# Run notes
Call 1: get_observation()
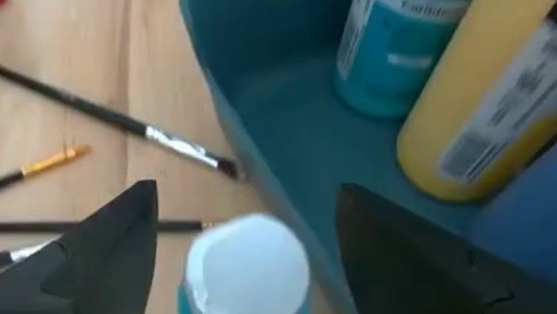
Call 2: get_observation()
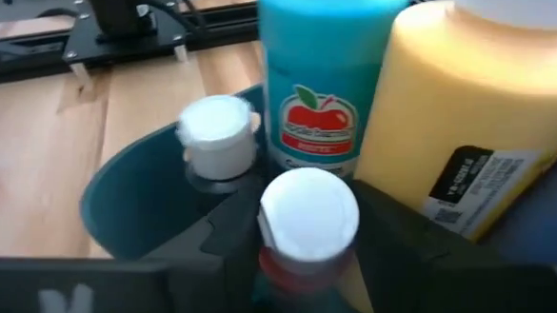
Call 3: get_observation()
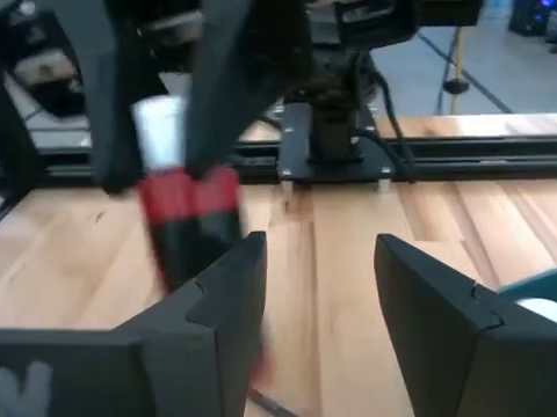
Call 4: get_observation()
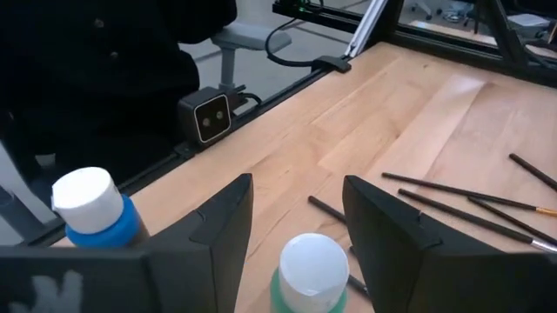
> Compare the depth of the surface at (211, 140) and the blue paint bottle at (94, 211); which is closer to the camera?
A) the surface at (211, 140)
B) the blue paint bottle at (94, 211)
B
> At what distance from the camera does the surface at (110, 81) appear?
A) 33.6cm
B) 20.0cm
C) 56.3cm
C
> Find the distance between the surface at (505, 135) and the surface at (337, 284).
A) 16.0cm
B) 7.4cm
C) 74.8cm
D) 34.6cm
D
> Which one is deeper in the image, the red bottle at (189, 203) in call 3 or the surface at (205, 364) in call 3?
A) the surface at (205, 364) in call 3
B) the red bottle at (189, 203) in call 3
B
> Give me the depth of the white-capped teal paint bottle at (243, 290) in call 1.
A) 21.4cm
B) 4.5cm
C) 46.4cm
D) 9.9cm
D
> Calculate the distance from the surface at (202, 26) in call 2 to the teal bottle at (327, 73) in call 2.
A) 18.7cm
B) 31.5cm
B
